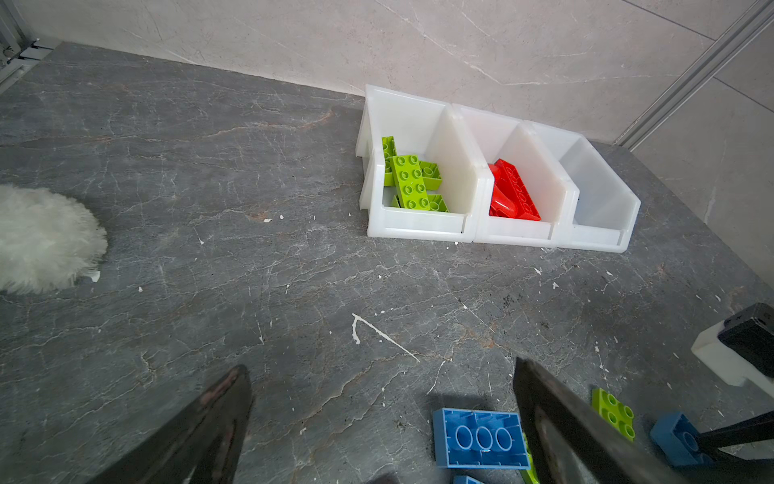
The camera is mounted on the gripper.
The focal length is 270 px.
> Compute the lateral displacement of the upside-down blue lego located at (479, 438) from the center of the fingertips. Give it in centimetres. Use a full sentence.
The arm's lateral step to align the jaws with the upside-down blue lego located at (479, 438) is 7.0cm to the right.
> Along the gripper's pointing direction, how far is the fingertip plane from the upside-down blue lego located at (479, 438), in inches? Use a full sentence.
The gripper's remaining advance to be level with the upside-down blue lego located at (479, 438) is 2.1in.
